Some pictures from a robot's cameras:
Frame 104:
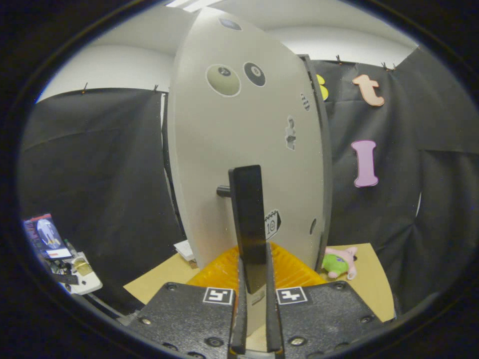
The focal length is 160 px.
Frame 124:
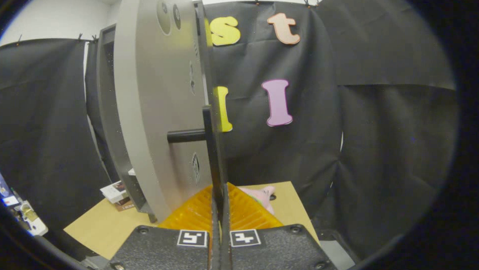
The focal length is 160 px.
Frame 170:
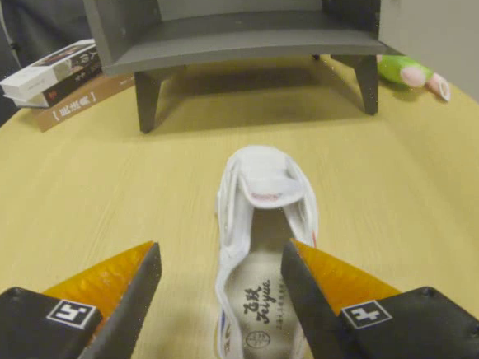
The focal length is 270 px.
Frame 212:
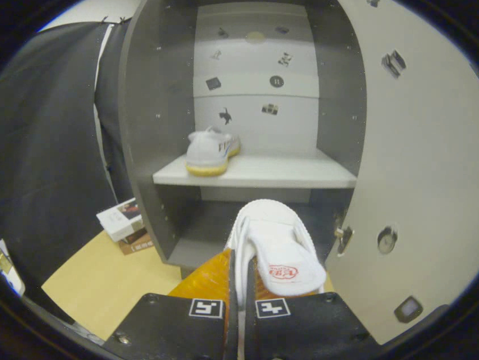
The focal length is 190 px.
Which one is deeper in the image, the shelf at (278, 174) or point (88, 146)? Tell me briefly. Farther: point (88, 146)
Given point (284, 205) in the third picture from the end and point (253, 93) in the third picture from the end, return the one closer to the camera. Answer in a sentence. Point (284, 205) in the third picture from the end is closest.
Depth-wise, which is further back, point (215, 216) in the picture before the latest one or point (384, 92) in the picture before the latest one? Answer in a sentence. Point (384, 92) in the picture before the latest one sits farther back.
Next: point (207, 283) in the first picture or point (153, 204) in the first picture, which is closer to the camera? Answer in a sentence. That's point (207, 283) in the first picture.
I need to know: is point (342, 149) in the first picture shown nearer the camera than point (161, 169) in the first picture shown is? Yes
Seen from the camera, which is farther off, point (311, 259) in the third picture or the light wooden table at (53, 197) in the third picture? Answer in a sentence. The more distant is the light wooden table at (53, 197) in the third picture.
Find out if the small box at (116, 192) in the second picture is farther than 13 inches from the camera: Yes
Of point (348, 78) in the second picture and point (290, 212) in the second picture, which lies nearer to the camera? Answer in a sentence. Point (290, 212) in the second picture is closer to the camera.
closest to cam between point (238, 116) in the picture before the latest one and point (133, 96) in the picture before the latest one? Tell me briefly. Point (238, 116) in the picture before the latest one.
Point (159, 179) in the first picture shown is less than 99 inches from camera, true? Yes
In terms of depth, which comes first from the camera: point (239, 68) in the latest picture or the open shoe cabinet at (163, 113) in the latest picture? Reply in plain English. Should be the open shoe cabinet at (163, 113) in the latest picture.
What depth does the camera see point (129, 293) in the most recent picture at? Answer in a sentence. The camera is 12.9 inches from point (129, 293) in the most recent picture.
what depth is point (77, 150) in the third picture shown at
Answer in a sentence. Point (77, 150) in the third picture shown sits about 13.8 inches away.
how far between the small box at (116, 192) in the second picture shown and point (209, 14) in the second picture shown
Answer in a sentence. My estimate is 53.0 inches.
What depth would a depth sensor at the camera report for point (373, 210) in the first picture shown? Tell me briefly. Looks like 28.7 inches.
